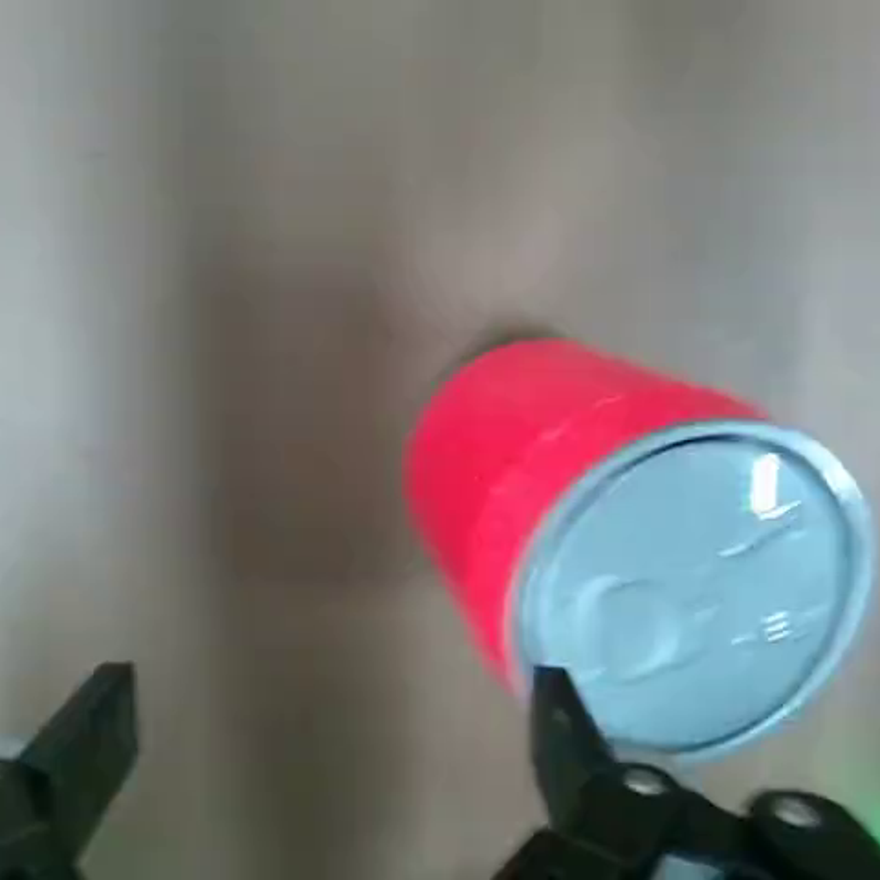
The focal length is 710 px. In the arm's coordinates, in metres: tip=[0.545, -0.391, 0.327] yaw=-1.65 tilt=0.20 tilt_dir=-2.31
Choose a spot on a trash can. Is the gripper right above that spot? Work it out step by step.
Trash can: at (629, 552)
Spot straight below the gripper: (293, 406)
Offset right in the picture ≈ 0.135 m
Offset up in the picture ≈ -0.029 m
Picture right, in the arm's axes = (cos(yaw), sin(yaw)) = (cos(-1.65), sin(-1.65)) = (-0.079, -0.997)
Picture up, in the arm's axes = (-sin(yaw), cos(yaw)) = (0.997, -0.079)
Move = offset right × picture right + offset up × picture up = 0.135 × (-0.079, -0.997) + (-0.029) × (0.997, -0.079) = (-0.040, -0.132) m
Target = tip + move = (0.545, -0.391) + (-0.040, -0.132) = (0.505, -0.523) m
Distance to move = √((-0.040)² + (-0.132)²) = 0.138 m
Lined up (within 0.02 m)? 0.138 ≥ 0.02, so no
